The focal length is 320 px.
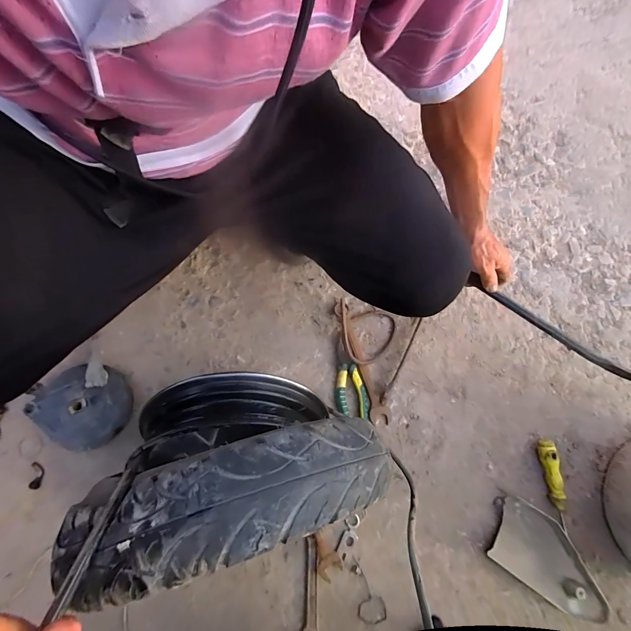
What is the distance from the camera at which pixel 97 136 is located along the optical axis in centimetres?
33.5

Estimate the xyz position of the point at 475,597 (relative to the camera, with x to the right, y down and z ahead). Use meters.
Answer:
(0.270, 0.481, 0.562)

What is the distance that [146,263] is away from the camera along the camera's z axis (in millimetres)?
418

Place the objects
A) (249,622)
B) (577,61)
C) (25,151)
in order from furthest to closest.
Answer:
(577,61) > (249,622) > (25,151)

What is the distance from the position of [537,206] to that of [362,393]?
1.991ft

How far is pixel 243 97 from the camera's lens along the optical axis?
25.1 cm

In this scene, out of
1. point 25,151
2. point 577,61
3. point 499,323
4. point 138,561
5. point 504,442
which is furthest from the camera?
point 577,61

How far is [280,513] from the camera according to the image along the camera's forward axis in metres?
0.255

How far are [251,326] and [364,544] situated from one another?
17.59 inches

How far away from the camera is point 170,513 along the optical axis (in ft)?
0.809

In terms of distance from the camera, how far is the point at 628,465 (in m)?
0.591

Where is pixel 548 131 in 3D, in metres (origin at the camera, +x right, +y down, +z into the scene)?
(0.577, -0.459, 0.835)

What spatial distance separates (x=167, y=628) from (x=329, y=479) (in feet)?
1.612

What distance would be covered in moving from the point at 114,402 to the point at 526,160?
1039 millimetres

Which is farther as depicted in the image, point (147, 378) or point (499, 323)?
point (499, 323)

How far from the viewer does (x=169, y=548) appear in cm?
23.5

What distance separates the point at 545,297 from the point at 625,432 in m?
0.293

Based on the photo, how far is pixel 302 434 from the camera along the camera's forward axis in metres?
0.301

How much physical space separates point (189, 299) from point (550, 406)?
756 millimetres

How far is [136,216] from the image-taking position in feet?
1.316

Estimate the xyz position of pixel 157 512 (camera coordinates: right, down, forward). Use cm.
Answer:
(-12.4, 15.4, 24.8)

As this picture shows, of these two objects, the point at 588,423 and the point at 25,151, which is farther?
the point at 588,423

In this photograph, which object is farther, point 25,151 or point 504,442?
point 504,442
